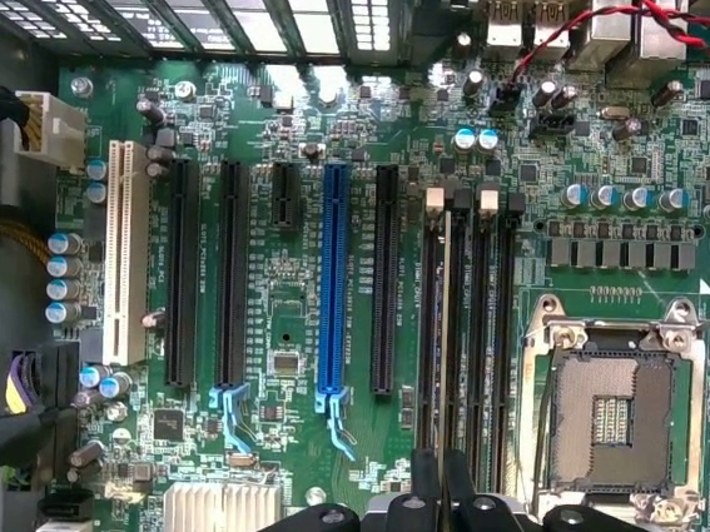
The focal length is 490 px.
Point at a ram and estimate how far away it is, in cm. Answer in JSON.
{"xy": [442, 326], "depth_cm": 19.9}
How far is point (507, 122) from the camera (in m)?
0.20
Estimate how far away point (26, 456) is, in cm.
14.8
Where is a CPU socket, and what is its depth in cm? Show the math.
Pixel: (614, 419)
Edges: (518, 408), (702, 413)
Size in the image = sqrt((702 - 518)^2 + (413 - 408)^2) = 184 px
Real size ≈ 7.7 cm
Depth = focal length * real size / size in the image = 490 * 7.7 / 184 = 20.5 cm
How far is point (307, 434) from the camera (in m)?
0.20
